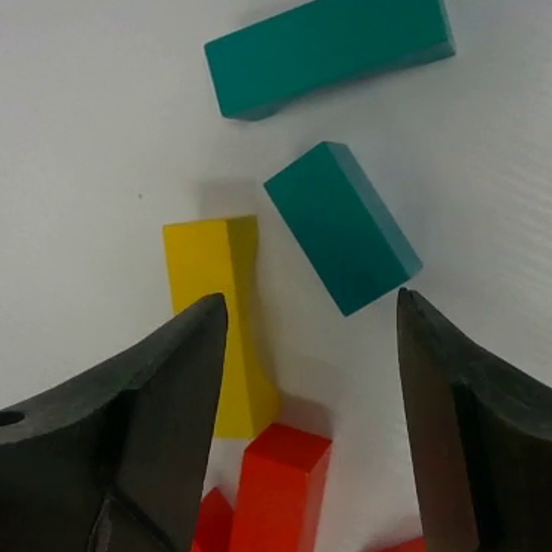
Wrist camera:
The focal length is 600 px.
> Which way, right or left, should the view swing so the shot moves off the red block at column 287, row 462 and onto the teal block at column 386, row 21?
right
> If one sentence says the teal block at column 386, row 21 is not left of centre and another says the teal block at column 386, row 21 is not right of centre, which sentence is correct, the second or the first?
the first
